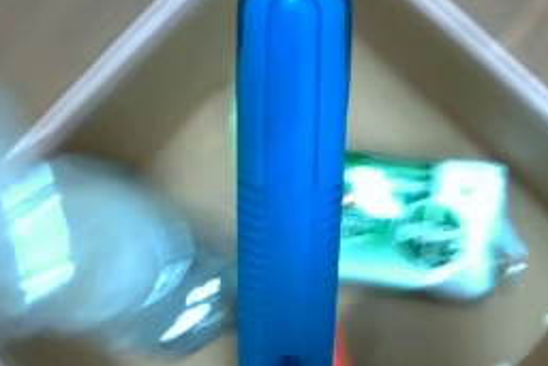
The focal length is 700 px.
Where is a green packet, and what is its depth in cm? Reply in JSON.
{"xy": [429, 234], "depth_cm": 27.1}
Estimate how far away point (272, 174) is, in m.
0.069
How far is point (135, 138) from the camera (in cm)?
28.3
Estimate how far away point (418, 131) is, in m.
0.316
